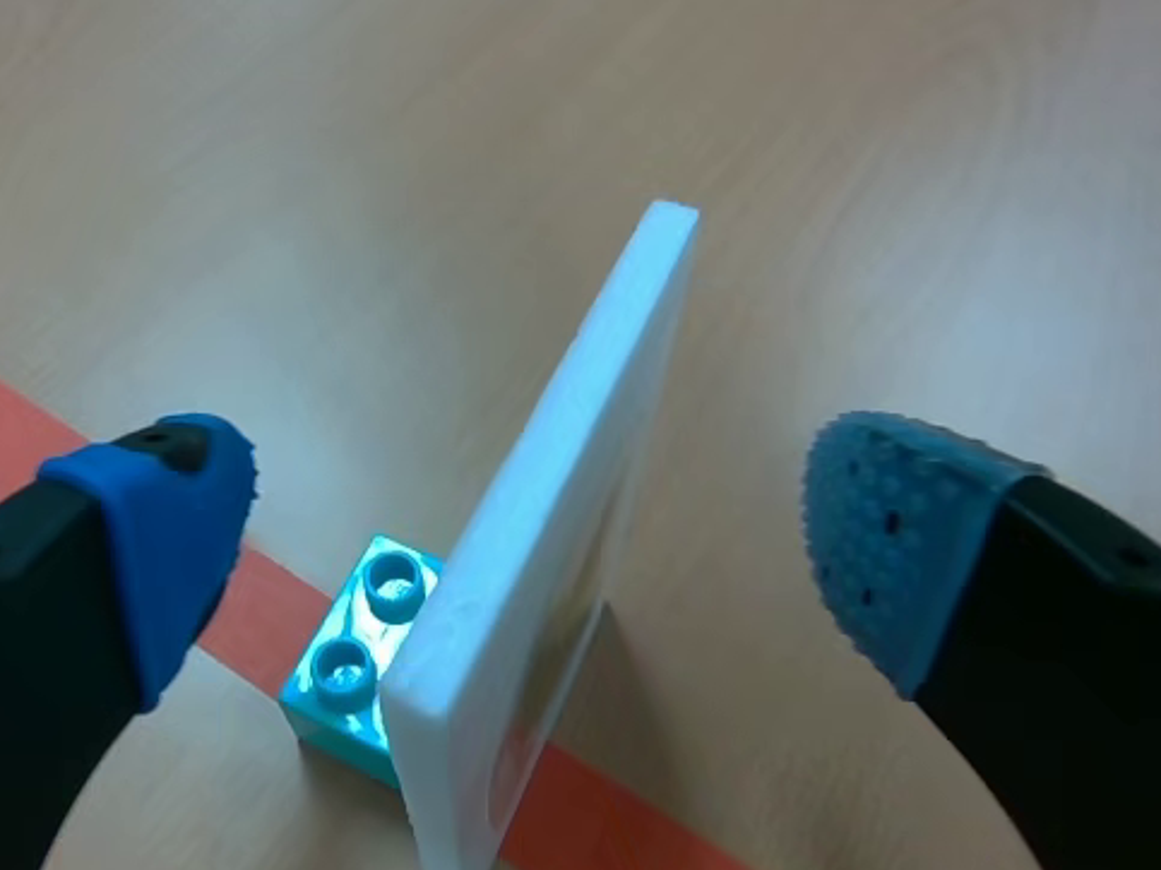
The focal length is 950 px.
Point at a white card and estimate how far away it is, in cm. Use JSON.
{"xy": [460, 731], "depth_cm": 7.7}
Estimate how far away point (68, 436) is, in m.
0.176
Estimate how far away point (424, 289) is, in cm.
19.6
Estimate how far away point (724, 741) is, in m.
0.151
